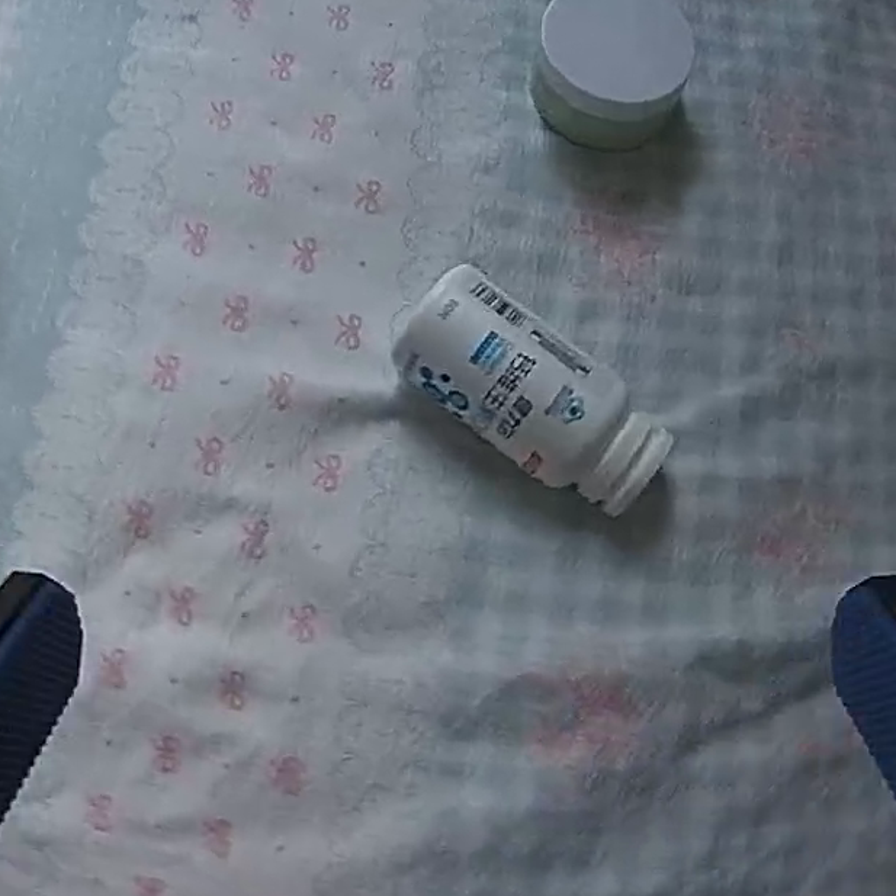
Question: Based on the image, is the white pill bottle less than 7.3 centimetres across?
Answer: yes

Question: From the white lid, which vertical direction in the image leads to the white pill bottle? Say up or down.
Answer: down

